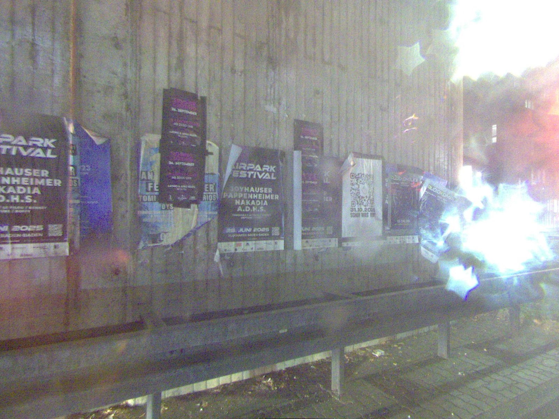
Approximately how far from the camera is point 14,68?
6.83ft

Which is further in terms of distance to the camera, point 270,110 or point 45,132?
point 270,110

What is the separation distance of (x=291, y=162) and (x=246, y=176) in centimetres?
44

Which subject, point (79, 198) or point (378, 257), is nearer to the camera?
point (79, 198)

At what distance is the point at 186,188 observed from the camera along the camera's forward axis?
2599 mm

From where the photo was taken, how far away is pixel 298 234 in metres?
2.99

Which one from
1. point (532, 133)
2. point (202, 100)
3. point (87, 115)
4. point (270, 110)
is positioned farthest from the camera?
point (532, 133)

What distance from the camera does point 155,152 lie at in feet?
8.20

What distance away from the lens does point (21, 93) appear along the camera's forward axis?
2106 mm

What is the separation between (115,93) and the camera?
2394mm

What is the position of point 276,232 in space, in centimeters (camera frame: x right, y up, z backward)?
(-3, -19, -296)

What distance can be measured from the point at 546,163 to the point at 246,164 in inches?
2313

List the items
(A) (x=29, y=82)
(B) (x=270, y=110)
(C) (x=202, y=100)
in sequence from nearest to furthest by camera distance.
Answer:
(A) (x=29, y=82) → (C) (x=202, y=100) → (B) (x=270, y=110)

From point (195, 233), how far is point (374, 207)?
1.89 m

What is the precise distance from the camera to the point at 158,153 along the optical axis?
251 centimetres

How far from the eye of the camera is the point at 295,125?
298 centimetres

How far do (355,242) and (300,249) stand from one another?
66 cm

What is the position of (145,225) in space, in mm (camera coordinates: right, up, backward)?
(-941, -108, -2466)

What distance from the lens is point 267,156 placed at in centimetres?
294

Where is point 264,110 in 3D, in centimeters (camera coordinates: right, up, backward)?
(-12, 81, -294)

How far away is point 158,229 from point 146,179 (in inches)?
13.7

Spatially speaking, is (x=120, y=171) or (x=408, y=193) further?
(x=408, y=193)

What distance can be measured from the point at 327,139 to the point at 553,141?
204 feet
